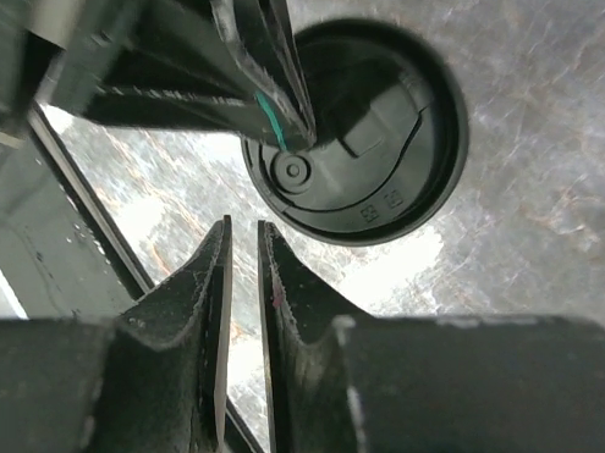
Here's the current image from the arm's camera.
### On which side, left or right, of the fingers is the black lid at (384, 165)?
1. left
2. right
2

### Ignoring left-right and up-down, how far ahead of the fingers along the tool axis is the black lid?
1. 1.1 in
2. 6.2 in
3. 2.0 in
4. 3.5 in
1

